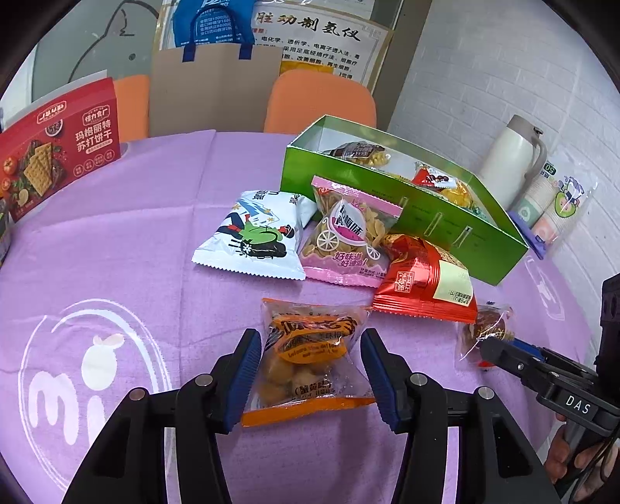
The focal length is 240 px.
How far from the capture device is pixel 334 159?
7.08 inches

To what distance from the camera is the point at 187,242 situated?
0.583 feet

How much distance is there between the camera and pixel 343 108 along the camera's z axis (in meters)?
0.610

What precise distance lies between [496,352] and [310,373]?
0.140 meters

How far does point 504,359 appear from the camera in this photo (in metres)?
0.120

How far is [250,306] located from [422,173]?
0.788ft

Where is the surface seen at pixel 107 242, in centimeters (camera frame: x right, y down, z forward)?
(-18.5, -2.8, 15.7)

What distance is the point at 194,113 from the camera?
1.842 ft

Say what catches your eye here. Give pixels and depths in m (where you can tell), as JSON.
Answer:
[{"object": "orange-trimmed clear snack packet", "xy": [310, 357]}, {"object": "white packet", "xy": [256, 237], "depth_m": 0.159}, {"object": "pink packet", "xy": [349, 237], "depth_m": 0.170}, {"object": "green box", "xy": [426, 217], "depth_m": 0.197}, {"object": "white thermos", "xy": [512, 159]}, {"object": "red cracker box", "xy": [58, 147]}]

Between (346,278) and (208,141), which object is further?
(208,141)

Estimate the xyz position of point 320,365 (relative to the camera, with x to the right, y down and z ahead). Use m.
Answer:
(0.004, 0.043, 0.105)

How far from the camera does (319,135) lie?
330 millimetres

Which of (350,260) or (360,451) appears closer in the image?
(360,451)

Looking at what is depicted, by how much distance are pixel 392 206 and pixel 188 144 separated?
328mm

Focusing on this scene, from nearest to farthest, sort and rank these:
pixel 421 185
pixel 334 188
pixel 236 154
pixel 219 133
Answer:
1. pixel 334 188
2. pixel 421 185
3. pixel 236 154
4. pixel 219 133

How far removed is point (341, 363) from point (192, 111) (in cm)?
80.3

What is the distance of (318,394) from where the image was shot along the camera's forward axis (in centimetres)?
9.8

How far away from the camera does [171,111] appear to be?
1.715 feet
